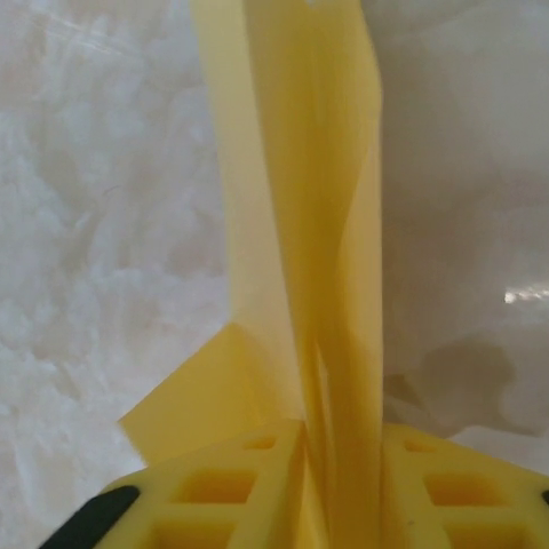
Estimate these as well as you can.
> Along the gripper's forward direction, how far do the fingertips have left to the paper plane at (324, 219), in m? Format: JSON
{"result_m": 0.062}
